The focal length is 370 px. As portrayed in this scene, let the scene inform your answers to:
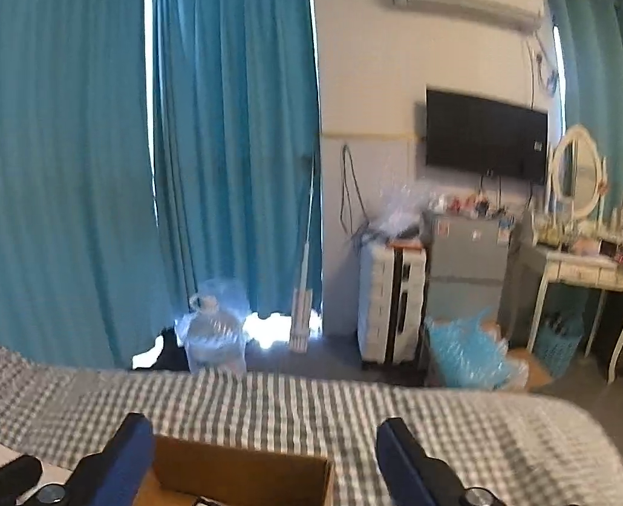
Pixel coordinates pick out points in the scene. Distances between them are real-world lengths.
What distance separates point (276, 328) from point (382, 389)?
1625 mm

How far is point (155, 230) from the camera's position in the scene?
2007mm

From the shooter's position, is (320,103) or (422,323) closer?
(422,323)

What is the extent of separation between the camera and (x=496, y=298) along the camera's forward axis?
1646mm

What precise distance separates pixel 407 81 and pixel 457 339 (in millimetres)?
1318

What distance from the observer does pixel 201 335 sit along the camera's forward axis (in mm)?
1524

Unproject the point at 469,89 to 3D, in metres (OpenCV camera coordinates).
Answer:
(0.863, -0.914, 1.760)

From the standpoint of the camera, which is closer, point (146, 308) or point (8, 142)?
point (8, 142)

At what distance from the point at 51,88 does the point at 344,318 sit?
75.50 inches

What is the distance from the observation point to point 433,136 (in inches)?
71.19

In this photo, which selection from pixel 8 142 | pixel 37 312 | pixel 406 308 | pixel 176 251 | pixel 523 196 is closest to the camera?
pixel 8 142

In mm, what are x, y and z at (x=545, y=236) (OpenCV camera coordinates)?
(1217, -140, 1666)

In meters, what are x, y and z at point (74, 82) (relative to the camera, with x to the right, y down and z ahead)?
(-0.944, -0.776, 1.222)

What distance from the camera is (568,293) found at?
1.821 m

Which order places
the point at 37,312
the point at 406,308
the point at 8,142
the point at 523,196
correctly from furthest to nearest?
the point at 523,196 → the point at 406,308 → the point at 37,312 → the point at 8,142

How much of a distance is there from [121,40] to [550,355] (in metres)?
2.701

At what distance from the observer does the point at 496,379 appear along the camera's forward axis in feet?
4.047

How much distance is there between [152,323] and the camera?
1.911m

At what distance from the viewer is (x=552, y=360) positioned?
1574mm

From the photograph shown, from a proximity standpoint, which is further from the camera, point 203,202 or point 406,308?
point 203,202

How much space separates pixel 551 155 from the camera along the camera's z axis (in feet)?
5.656

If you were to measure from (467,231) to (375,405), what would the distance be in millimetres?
1258

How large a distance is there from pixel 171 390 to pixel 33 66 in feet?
4.282
